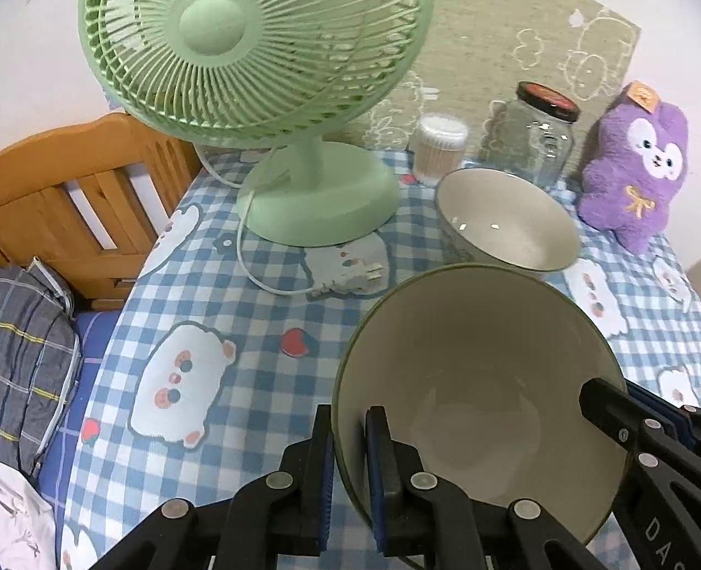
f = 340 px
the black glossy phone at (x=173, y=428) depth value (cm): Not in the image
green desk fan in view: Yes
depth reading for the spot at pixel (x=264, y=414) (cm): 21.5
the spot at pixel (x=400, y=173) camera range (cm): 39.1
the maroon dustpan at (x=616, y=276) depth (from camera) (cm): Maroon dustpan not found
